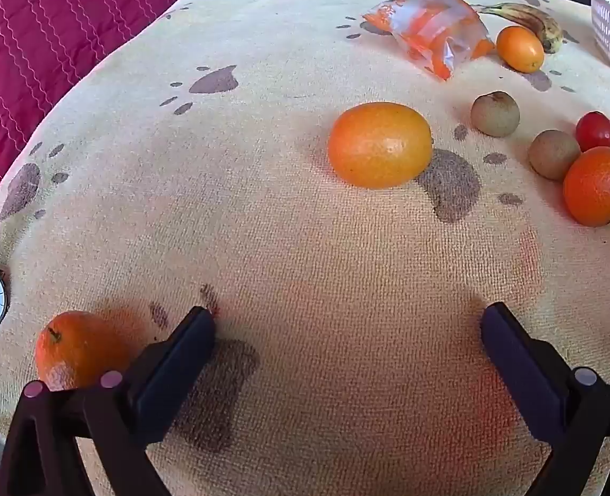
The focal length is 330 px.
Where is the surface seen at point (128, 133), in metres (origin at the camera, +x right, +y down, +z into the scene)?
(-0.118, -0.071, 0.183)

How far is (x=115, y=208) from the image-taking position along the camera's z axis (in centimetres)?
15.0

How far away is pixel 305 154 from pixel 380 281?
77mm

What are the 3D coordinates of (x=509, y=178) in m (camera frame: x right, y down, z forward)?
(0.102, -0.033, 0.138)

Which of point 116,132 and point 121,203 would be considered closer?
point 121,203

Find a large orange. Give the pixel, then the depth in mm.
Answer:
[380,144], 120 mm

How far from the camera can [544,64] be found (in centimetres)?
19.8

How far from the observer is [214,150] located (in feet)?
0.550

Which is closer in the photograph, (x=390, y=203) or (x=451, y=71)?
(x=390, y=203)

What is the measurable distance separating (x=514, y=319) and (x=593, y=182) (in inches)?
3.11

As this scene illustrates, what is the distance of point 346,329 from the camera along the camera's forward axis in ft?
0.368

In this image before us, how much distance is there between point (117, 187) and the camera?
157 mm

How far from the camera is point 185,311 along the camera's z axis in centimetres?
12.3

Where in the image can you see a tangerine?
[76, 349]

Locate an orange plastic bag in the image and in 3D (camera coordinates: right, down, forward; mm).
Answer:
[430,26], at (82, -150, 173)

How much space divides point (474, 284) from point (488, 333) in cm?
2.3

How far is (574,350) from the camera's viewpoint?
0.090 meters

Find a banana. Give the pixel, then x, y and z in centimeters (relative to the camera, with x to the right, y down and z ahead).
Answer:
[528, 19], at (24.1, -25.0, 23.1)

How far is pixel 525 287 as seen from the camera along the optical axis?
109 millimetres

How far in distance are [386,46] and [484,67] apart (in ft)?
0.266

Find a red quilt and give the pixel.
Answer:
[32,23]

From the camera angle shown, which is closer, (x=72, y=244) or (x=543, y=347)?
(x=543, y=347)
